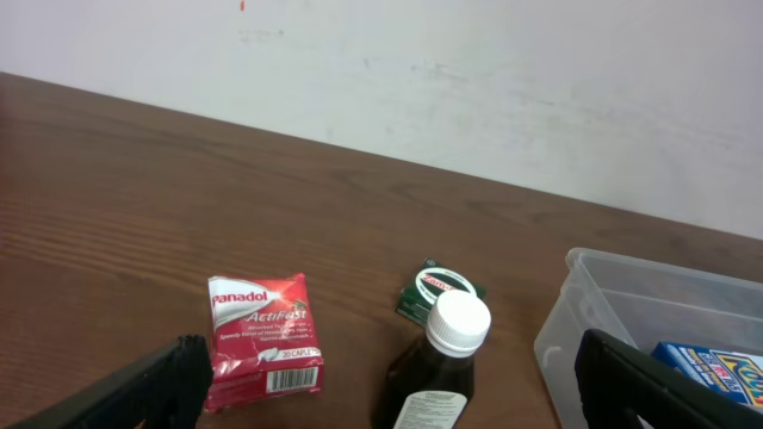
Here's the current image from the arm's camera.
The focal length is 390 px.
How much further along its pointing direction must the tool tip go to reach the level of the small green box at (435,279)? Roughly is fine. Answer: Around 217mm to go.
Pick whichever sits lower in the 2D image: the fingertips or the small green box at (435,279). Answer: The fingertips are lower in the 2D image.
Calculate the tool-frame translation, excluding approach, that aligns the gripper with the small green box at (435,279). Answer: Shift 46mm right and 133mm down.
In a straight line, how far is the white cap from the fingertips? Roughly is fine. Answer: It measures 108mm.
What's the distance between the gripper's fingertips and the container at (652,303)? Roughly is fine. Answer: 313mm from the fingertips.
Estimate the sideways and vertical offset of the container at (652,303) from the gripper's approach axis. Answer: Move the gripper 220mm right and 131mm down.
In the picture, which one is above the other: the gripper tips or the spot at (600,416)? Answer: In the picture, the gripper tips are above the spot at (600,416).
